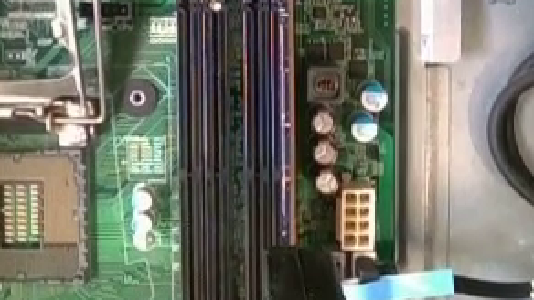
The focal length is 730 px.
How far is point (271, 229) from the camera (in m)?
0.220
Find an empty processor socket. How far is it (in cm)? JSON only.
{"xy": [21, 213], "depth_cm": 22.8}
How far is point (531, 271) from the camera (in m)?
0.243
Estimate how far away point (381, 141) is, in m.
0.227
